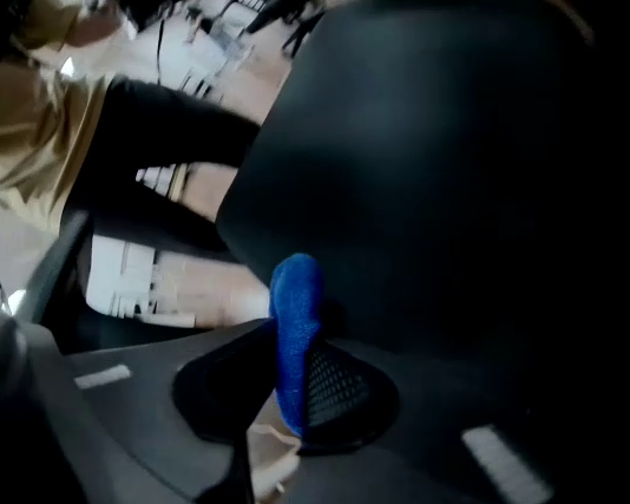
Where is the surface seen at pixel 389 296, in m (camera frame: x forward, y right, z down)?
(0.122, 0.052, 0.032)

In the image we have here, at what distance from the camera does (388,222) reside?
0.129 meters

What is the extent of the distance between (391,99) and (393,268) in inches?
6.06

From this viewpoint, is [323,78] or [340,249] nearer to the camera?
[340,249]

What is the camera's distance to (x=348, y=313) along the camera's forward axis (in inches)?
5.35

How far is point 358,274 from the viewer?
0.137 meters

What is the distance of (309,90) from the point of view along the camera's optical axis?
0.636 ft

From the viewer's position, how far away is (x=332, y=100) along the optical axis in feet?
0.556

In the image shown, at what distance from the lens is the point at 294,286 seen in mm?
100

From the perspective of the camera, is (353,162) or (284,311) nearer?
(284,311)

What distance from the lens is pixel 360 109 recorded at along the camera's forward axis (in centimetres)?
14.8

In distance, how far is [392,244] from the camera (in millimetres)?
126

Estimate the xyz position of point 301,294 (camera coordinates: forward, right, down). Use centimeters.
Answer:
(10.0, -0.7, 2.4)

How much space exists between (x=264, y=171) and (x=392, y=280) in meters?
0.204

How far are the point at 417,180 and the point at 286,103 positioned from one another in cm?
24.0

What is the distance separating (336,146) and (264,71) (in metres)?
2.185

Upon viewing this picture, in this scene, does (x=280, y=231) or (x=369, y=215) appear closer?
(x=369, y=215)
